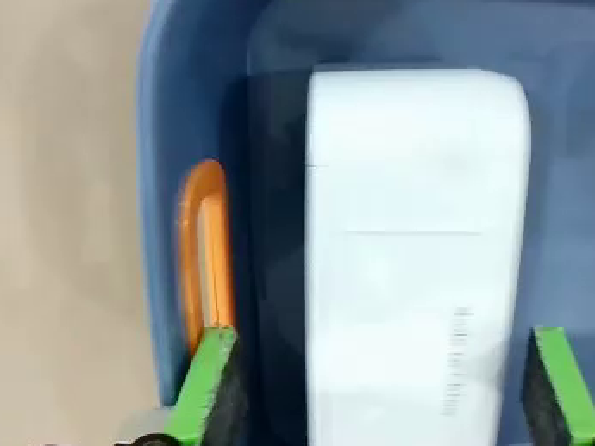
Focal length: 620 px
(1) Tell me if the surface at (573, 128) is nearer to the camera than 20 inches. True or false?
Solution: true
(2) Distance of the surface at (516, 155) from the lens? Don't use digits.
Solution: five inches
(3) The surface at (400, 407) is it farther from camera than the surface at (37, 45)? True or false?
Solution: false
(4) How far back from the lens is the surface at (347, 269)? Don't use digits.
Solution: five inches
